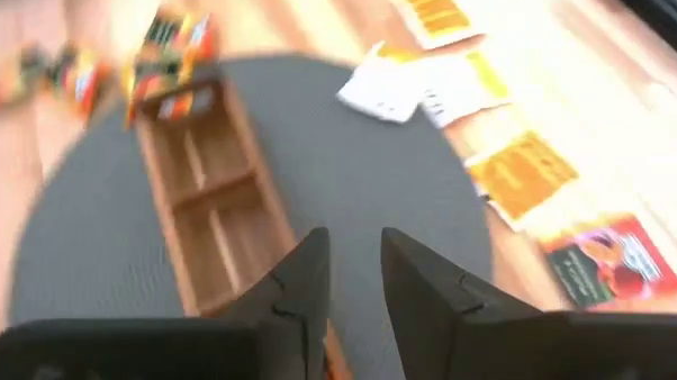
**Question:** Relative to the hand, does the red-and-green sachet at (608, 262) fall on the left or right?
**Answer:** right

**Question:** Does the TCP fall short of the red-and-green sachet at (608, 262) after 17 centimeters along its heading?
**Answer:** no

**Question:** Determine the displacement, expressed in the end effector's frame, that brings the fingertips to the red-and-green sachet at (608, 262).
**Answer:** 19.7 centimeters to the right / 9.2 centimeters down / 13.0 centimeters forward

